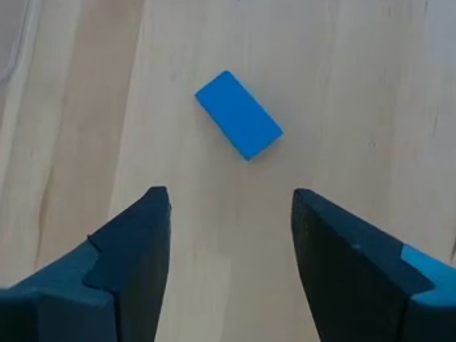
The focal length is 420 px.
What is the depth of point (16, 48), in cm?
33.1
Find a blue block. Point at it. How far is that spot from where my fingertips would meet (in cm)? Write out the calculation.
Where the fingertips would meet: pixel (232, 209), depth ≈ 11.0 cm
Blue block: pixel (251, 131), depth ≈ 29.1 cm
Forward = object depth - fingertip depth = 29.1 - 11.0 = 18.1 cm
Right of the fingertips ≈ 3.0 cm
Down from the fingertips ≈ -2.2 cm
Distance = sqrt(forward^2 + right^2 + down^2) = sqrt(18.1^2 + 3.0^2 + (-2.2)^2) = 18.5 cm
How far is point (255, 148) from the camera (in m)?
0.287
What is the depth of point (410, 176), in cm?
29.4
